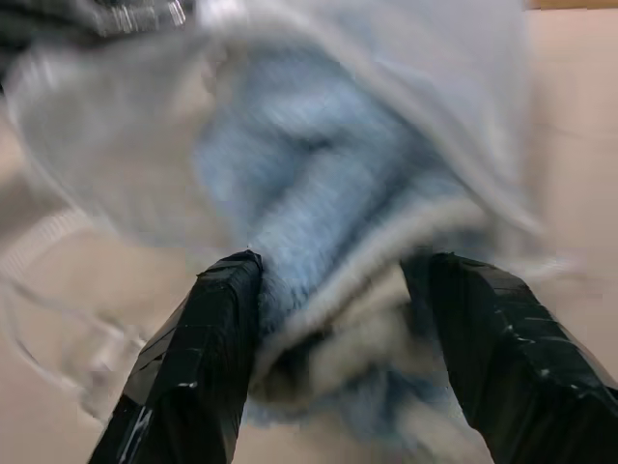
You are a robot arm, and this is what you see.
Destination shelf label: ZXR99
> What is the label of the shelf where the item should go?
The destination shelf label is ZXR99.
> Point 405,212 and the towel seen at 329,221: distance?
1.6 cm
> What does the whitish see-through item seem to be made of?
Thin, flexible plastic
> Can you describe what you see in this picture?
A blurry close-up shows a fuzzy light blue cloth with a pale edge between two black gripper fingers, with translucent whitish material around it and a beige surface below.
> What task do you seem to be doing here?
I seem to be handling a soft cloth, perhaps moving it into or out of a see-through bag.
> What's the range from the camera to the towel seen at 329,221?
8.4 cm
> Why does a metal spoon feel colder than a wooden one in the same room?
Metal conducts heat away from your hand faster than wood does, so it feels colder even at the same temperature.
